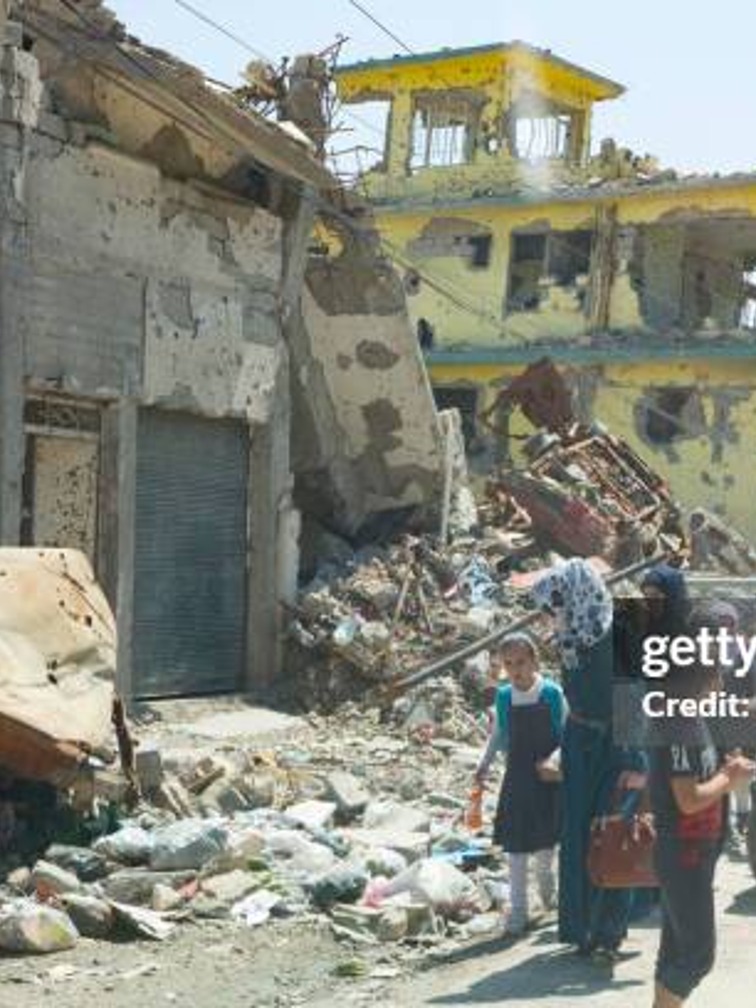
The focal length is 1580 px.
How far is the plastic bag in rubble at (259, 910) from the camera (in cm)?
793.8
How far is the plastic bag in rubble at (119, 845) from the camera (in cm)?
850.0
